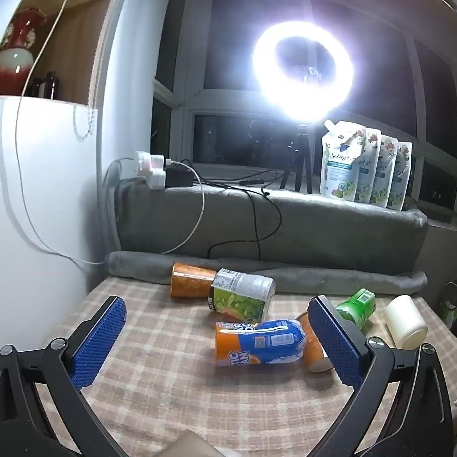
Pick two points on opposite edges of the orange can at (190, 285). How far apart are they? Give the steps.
Physical size ~ 5.8 cm
Edges: (188, 297), (195, 266)
Size in pixels = sqrt((195 - 188)**2 + (297 - 266)**2) = 32 px
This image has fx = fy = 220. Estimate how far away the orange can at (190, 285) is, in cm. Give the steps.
Depth = focal length * physical size / size in pixels = 220 * 5.8 / 32 = 39.9 cm
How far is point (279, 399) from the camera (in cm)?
20.9
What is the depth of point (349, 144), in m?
0.465
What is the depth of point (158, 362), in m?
0.259
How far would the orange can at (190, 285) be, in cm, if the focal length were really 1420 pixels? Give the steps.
Depth = focal length * physical size / size in pixels = 1420 * 5.8 / 32 = 257.4 cm
